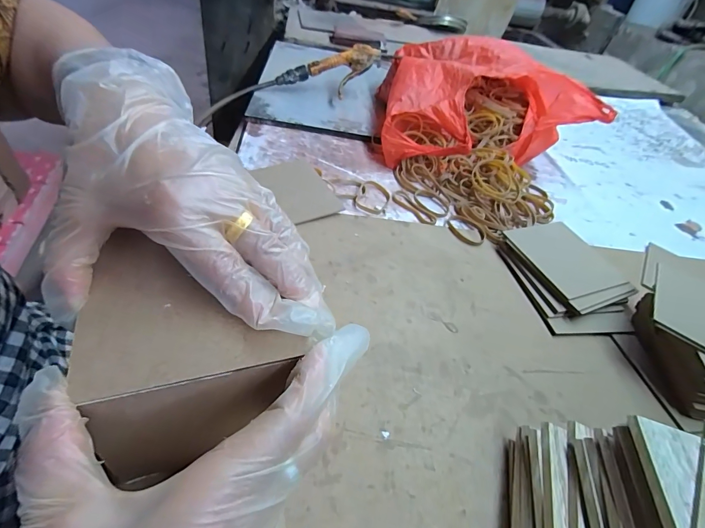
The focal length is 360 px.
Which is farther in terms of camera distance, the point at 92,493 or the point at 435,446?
the point at 435,446

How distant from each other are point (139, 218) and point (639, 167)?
35.62 inches

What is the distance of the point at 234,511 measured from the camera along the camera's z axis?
12.6cm

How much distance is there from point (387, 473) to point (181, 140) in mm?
249

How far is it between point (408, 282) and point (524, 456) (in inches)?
7.13

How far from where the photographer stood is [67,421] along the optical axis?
0.423ft

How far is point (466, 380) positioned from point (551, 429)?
0.070m

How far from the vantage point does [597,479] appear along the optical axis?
0.236 meters

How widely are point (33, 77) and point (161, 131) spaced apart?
0.470ft

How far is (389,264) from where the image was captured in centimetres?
39.6

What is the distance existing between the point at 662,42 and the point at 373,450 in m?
2.710

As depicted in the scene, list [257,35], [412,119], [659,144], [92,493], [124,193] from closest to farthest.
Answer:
[92,493], [124,193], [412,119], [659,144], [257,35]

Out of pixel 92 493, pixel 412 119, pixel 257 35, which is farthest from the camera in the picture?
pixel 257 35

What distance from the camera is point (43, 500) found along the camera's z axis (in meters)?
0.114

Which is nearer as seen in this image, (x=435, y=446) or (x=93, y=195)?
(x=93, y=195)

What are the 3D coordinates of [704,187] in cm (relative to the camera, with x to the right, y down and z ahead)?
(67.0, -14.9, 72.4)

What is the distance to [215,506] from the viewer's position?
0.401 ft

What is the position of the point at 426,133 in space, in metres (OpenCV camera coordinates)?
(0.116, -0.209, 0.569)

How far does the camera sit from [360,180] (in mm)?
499

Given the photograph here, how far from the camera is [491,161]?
52.9cm

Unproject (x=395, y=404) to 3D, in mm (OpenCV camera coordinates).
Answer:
(34, 112, 290)

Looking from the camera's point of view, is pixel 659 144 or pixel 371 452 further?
pixel 659 144

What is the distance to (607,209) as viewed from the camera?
23.21 inches
